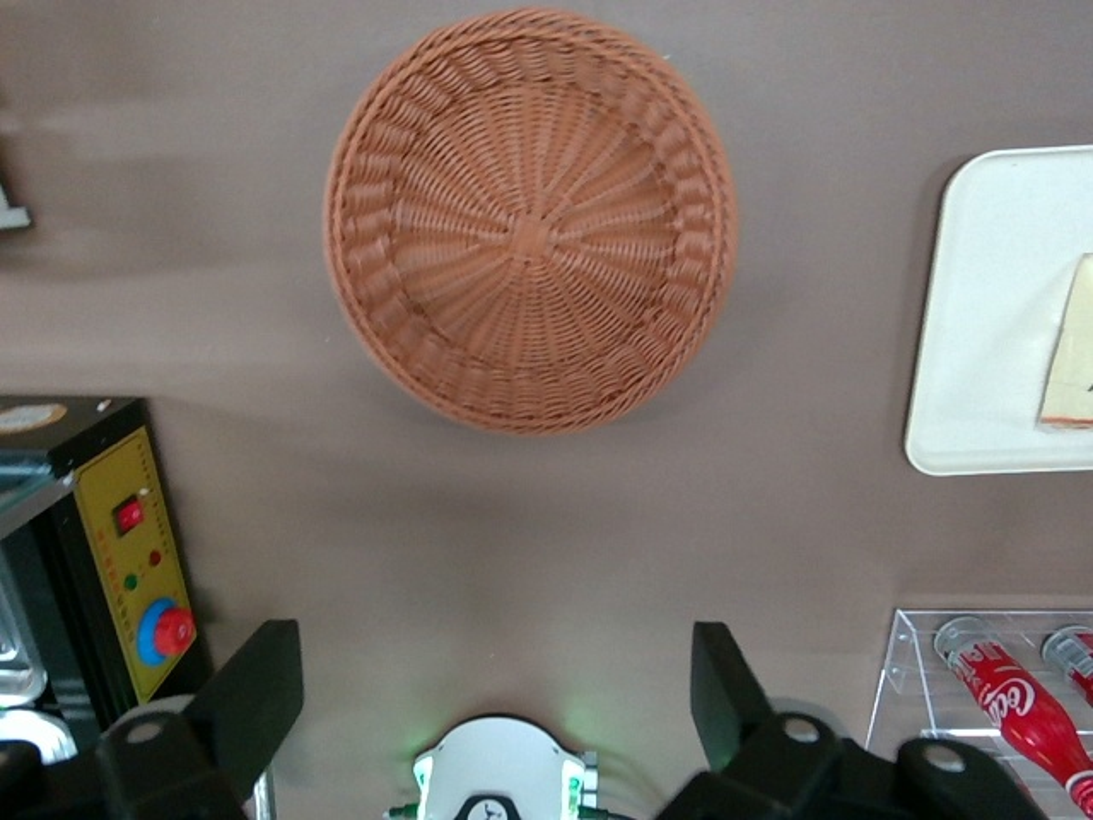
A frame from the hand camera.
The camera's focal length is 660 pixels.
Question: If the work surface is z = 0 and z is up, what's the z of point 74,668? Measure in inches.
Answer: 5.9

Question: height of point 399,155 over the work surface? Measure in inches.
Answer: 0.8

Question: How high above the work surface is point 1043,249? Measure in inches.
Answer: 0.0

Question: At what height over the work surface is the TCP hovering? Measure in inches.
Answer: 16.0

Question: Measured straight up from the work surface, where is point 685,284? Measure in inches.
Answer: 1.4

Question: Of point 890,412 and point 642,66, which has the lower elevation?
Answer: point 890,412

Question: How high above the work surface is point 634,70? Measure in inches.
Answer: 2.3

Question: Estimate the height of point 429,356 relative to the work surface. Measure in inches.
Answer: 1.2

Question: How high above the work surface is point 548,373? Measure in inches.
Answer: 0.8

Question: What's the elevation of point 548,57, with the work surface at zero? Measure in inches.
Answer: 1.5

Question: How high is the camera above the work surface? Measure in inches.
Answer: 21.1

